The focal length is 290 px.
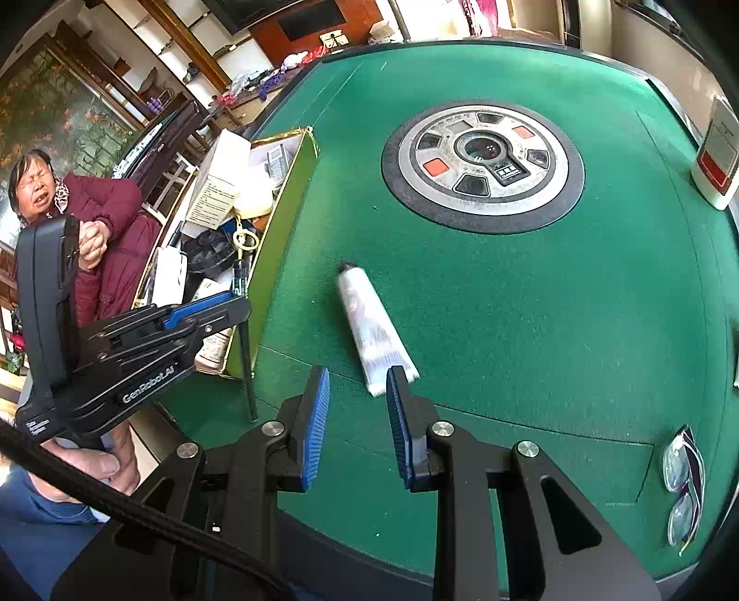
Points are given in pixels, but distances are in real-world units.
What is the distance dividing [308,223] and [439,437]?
0.274m

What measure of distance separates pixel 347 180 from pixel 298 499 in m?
0.328

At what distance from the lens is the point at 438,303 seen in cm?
21.8

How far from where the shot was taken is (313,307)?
0.850 feet

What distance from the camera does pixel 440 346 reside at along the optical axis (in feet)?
0.673

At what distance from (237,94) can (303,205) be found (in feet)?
8.152

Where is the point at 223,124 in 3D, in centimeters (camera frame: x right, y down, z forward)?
(-110.6, -150.2, 185.0)

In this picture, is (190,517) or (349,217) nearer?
(190,517)

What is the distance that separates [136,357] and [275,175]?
10.41 inches

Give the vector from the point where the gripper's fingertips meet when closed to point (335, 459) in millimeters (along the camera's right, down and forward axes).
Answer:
(-17, 86, 72)

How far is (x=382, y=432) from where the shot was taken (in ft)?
0.647

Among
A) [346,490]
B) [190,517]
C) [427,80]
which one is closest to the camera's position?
[190,517]

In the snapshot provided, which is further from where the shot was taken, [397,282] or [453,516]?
[397,282]

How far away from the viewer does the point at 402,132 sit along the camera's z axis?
30.6cm

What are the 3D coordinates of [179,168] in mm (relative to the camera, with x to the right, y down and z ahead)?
(-1198, -926, 1514)

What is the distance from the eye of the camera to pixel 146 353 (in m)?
0.124

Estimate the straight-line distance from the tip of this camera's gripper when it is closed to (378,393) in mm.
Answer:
87

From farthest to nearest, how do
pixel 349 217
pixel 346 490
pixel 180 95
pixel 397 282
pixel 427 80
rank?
1. pixel 180 95
2. pixel 427 80
3. pixel 349 217
4. pixel 397 282
5. pixel 346 490

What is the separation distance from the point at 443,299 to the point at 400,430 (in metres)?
0.154

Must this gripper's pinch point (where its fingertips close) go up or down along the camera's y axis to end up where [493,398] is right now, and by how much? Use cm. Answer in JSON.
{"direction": "down", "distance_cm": 3.0}

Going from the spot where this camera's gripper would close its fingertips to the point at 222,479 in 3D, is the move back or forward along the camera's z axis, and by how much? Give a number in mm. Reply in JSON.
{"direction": "back", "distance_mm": 68}

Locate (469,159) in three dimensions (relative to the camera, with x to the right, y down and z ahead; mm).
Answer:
(119, -151, 255)

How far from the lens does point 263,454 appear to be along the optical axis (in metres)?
0.065

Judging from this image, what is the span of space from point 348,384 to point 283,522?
14.3cm

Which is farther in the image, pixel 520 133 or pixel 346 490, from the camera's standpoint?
pixel 520 133

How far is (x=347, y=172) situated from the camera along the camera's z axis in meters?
0.312

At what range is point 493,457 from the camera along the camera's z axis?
0.216ft
